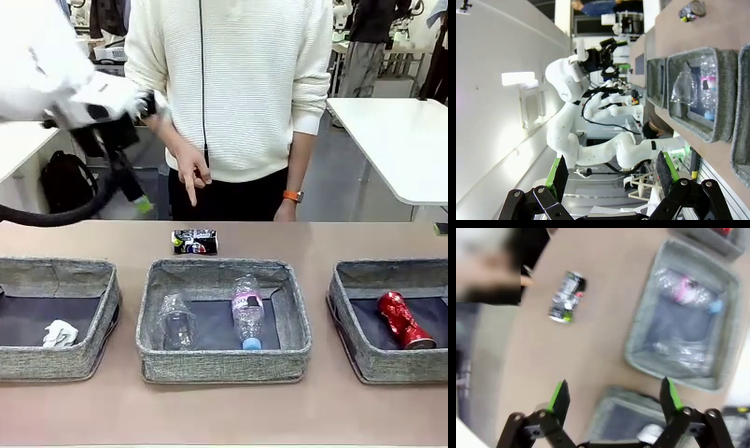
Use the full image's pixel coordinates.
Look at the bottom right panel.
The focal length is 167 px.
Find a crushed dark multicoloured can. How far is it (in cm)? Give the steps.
Position in the image: (567, 296)
Edges: (557, 321), (577, 272)
Size in pixels = √((577 - 557)² + (321 - 272)²) = 53 px
Actual size ≈ 11.2 cm
Depth = focal length · actual size / size in pixels = 167 · 11.2 / 53 = 35.3 cm
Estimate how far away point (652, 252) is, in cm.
36.4
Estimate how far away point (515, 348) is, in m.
0.398
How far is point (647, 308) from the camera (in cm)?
35.3
